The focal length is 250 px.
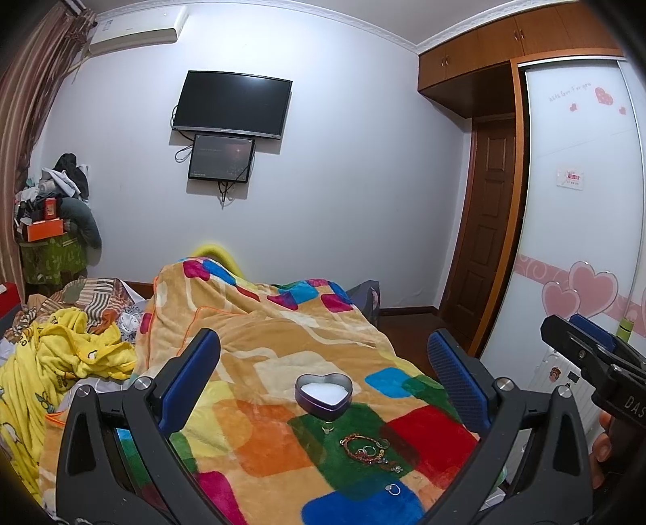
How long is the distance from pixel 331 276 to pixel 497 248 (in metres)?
1.372

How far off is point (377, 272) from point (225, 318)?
151.4 centimetres

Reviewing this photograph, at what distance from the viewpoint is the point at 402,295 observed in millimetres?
2155

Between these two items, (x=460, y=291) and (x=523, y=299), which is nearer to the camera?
(x=523, y=299)

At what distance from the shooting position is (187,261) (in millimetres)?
783

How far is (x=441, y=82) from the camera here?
1.370m

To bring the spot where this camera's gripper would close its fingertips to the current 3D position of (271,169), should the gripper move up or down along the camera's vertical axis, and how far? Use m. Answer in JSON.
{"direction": "up", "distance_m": 0.624}

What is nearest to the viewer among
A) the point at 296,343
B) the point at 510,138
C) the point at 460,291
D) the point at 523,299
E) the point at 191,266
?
the point at 296,343

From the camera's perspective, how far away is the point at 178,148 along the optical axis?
1.275 m

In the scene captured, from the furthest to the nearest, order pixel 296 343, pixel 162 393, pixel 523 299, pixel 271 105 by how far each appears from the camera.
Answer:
pixel 271 105, pixel 523 299, pixel 296 343, pixel 162 393

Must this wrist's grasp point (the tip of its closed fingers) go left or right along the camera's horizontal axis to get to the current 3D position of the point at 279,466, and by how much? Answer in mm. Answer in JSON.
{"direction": "left", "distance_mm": 54}

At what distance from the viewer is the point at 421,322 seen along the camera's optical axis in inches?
83.05

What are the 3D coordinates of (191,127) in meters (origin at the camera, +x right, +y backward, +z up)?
(-0.809, -1.207, 0.811)

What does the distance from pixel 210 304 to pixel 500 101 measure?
7.456 feet

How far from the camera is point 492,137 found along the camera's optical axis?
1.615m

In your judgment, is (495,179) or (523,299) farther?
(495,179)

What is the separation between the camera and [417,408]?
0.363 metres

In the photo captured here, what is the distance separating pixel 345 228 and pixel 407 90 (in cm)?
130.4

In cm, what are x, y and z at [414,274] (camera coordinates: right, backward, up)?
(81.9, -213.2, -12.3)

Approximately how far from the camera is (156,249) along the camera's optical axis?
1395mm

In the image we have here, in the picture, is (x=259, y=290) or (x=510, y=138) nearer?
(x=259, y=290)

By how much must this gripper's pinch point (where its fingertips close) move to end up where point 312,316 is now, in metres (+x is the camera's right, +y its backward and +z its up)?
(-0.040, -0.763, -0.172)

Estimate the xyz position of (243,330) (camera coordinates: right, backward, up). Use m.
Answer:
(-0.189, -0.547, -0.165)

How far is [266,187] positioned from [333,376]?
4.476ft

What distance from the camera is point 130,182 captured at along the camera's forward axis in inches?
47.71

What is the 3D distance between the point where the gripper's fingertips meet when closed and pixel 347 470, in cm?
26.5

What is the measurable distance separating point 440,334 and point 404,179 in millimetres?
1956
